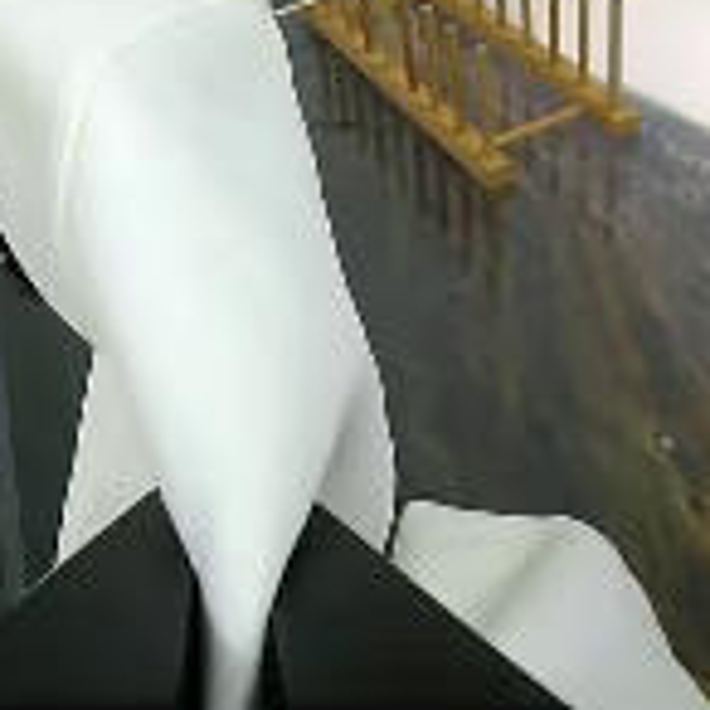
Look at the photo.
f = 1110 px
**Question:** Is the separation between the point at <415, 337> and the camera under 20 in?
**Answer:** No.

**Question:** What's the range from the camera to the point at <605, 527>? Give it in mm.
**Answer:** Estimated at 602 mm.

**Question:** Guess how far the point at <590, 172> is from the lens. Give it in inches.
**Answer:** That's 33.6 in.

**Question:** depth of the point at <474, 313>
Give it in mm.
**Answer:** 749 mm or so.

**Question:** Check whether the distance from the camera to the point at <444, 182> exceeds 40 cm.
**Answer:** Yes.

